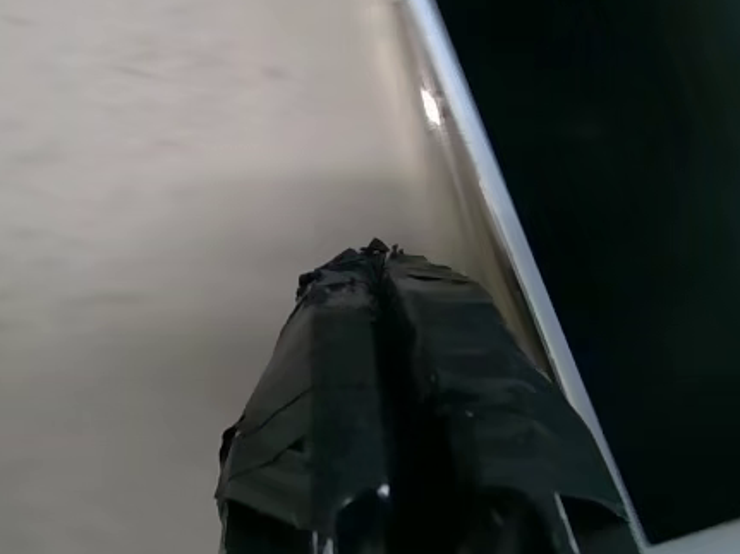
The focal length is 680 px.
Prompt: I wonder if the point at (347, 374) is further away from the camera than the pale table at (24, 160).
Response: no

